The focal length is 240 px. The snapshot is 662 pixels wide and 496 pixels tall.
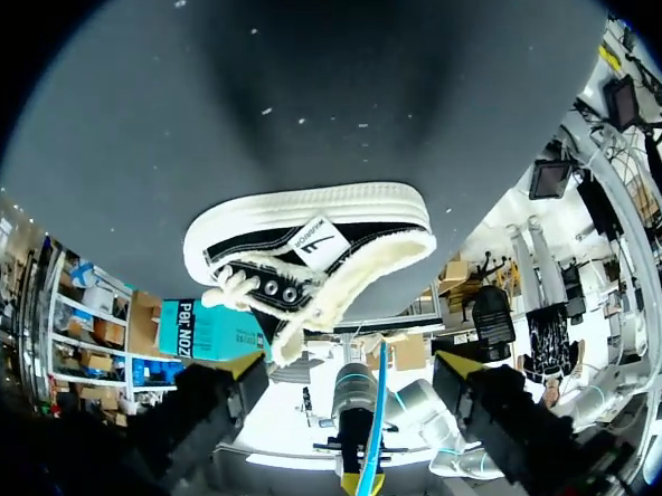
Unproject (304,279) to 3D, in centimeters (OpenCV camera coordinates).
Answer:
(-2.0, 2.4, 17.4)

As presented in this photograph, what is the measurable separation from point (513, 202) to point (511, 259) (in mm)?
1392

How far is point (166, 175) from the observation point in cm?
15.8

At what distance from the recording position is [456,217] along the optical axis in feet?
0.76

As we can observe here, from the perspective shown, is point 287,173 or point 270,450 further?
point 270,450

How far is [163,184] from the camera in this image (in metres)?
0.17

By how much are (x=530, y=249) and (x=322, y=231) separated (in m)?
2.15

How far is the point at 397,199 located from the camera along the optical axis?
18.1 centimetres

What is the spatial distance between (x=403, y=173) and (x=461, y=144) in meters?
0.05

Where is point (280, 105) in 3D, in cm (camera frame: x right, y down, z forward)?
(-3.2, -8.6, 12.1)

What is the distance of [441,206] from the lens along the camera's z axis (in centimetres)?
21.3

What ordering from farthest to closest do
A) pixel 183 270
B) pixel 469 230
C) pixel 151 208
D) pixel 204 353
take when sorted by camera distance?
1. pixel 204 353
2. pixel 183 270
3. pixel 469 230
4. pixel 151 208

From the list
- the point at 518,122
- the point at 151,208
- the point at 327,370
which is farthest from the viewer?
the point at 327,370

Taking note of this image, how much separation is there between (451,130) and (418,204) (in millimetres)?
72

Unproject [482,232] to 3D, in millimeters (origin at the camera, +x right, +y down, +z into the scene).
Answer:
(1268, -150, 1681)

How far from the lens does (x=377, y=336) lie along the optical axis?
1.44 m

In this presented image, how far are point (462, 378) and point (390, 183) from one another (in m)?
0.16

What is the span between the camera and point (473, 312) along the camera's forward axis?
6.702ft

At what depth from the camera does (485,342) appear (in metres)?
1.89

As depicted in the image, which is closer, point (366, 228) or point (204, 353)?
point (366, 228)

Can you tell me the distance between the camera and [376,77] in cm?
10.5

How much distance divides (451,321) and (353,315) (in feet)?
7.89

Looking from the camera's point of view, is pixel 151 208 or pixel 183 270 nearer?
pixel 151 208
